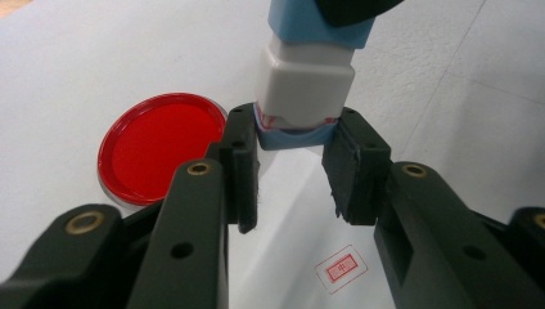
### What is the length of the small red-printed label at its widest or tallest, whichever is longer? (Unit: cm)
~2.3 cm.

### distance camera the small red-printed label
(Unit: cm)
~13.1 cm.

